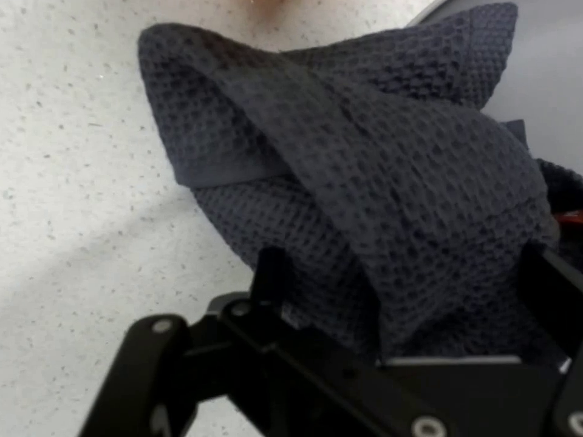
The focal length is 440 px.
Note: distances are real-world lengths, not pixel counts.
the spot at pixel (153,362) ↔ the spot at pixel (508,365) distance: 0.074 m.
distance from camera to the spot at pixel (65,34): 0.203 m.
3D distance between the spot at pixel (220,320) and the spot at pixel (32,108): 0.168 m.
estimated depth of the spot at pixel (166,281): 0.242 m.
